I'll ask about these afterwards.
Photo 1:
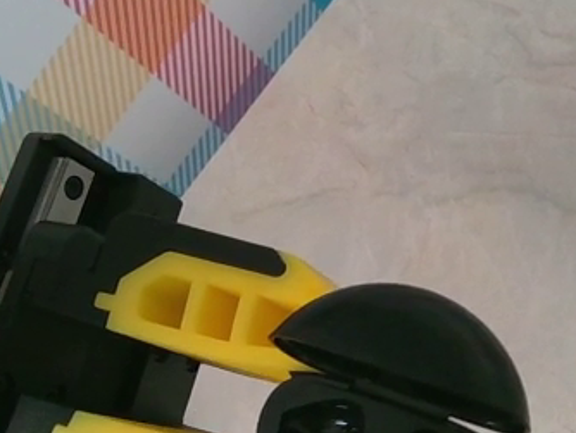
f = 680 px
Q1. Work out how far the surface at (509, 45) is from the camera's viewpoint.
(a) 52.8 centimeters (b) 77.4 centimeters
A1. (a) 52.8 centimeters

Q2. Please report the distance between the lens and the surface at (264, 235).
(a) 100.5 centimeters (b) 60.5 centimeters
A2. (b) 60.5 centimeters

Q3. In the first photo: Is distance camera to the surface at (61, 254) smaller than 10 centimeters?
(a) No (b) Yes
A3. (a) No

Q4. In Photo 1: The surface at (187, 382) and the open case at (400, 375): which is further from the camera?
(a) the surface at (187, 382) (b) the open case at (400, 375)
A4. (a) the surface at (187, 382)

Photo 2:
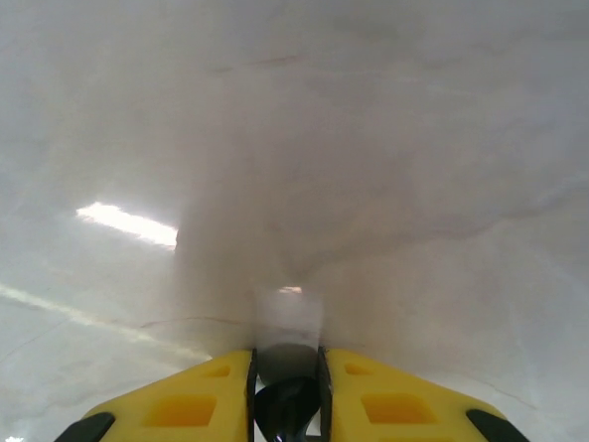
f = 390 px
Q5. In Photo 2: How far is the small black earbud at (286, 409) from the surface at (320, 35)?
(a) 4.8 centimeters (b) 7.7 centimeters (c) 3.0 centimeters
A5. (b) 7.7 centimeters

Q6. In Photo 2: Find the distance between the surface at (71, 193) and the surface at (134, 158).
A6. 1.5 centimeters

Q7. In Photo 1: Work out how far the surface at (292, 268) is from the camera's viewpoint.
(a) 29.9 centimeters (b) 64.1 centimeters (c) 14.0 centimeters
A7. (c) 14.0 centimeters

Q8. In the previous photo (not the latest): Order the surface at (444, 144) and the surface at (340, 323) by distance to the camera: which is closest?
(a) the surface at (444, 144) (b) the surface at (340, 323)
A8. (b) the surface at (340, 323)

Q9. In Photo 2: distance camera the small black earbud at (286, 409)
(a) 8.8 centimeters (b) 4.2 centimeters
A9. (a) 8.8 centimeters

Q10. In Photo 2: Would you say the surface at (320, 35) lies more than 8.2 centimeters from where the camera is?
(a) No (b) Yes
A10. (a) No

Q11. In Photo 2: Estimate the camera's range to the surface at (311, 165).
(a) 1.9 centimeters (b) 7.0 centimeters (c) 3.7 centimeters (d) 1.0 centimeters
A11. (b) 7.0 centimeters

